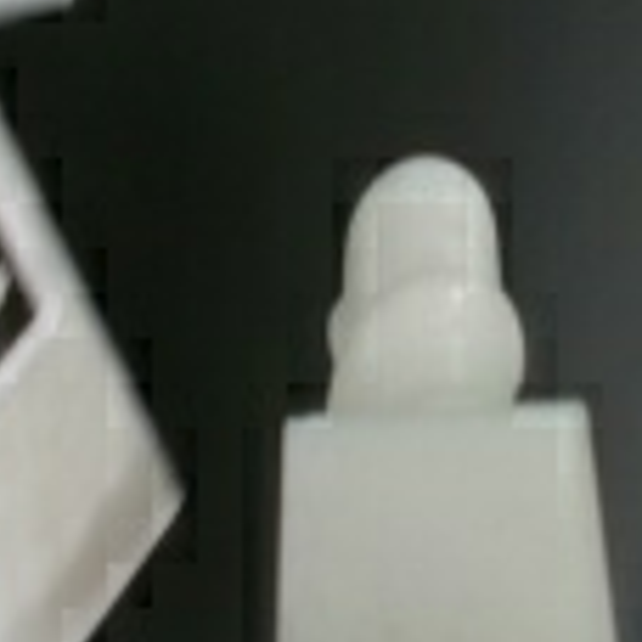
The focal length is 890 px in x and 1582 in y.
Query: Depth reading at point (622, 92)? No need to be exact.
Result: 171 mm
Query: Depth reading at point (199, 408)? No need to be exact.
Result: 161 mm
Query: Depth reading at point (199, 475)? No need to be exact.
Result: 159 mm
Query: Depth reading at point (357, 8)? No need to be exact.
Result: 173 mm
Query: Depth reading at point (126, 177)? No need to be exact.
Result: 168 mm
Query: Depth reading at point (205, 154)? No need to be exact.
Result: 168 mm
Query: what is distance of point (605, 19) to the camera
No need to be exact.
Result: 173 mm
